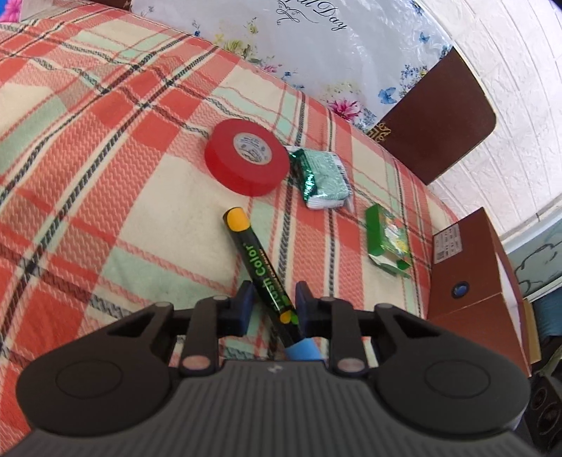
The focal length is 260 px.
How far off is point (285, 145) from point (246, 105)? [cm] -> 6.1 centimetres
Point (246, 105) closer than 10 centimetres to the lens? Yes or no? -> no
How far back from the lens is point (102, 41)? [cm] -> 18.9 centimetres
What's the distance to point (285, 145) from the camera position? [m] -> 0.264 metres
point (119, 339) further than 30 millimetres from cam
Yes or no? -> yes
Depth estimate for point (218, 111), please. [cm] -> 22.9 centimetres
